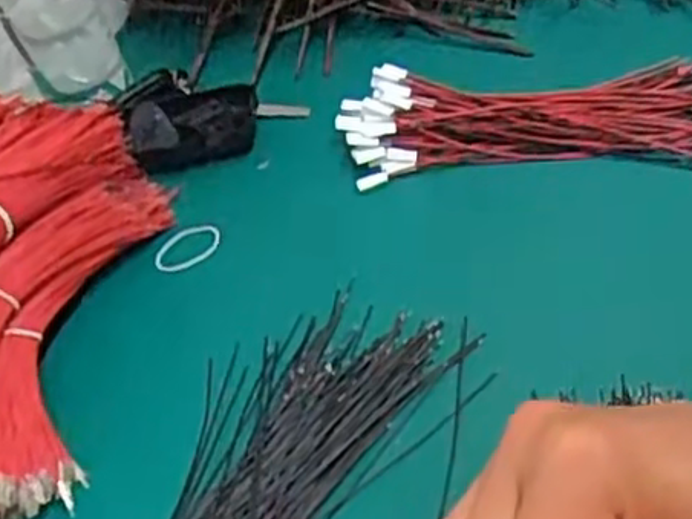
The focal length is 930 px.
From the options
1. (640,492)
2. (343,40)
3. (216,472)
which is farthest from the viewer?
(343,40)

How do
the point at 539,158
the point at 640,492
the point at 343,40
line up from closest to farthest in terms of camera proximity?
the point at 640,492 < the point at 539,158 < the point at 343,40

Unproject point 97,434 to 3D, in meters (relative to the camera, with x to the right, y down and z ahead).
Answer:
(-0.127, 0.091, 0.523)

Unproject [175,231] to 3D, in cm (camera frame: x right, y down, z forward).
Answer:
(-10.3, -1.8, 61.1)

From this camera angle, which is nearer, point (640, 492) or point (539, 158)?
point (640, 492)

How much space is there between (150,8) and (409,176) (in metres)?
0.269

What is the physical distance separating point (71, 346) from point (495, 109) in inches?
11.30

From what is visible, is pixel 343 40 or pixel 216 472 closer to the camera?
pixel 216 472

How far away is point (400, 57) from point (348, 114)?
4.18 inches

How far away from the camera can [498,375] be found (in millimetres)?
481

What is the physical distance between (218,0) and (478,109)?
0.236m

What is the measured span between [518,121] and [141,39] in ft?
1.055

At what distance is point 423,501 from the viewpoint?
0.449 metres

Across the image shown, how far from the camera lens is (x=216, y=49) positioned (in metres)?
0.755

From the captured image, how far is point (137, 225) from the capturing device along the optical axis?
0.598 meters

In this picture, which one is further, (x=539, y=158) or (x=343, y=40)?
(x=343, y=40)

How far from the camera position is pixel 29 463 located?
489mm

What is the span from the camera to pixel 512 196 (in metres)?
0.578

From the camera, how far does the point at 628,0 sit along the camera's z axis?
26.71 inches

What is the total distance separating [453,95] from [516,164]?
65 millimetres

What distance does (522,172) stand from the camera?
0.582 m

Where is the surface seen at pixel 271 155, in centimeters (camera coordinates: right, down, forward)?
(-4.7, -7.1, 65.0)

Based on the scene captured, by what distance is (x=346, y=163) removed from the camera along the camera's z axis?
1.988ft
